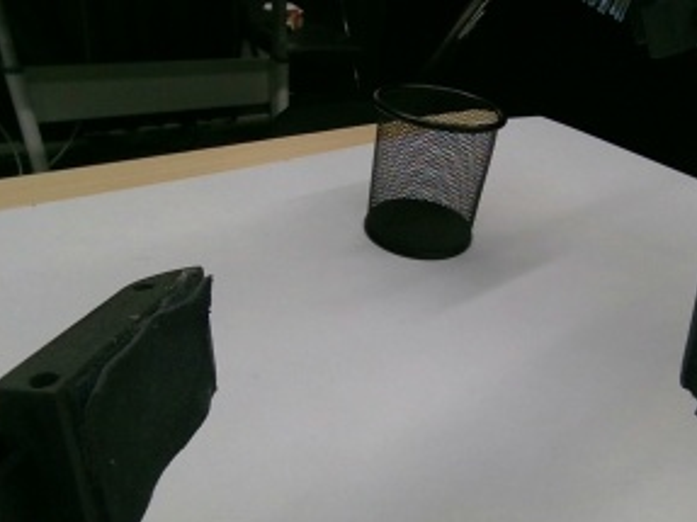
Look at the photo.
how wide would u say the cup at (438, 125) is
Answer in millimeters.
77 mm

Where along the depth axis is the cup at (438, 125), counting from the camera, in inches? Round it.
12 in

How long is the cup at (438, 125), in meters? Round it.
0.13 m

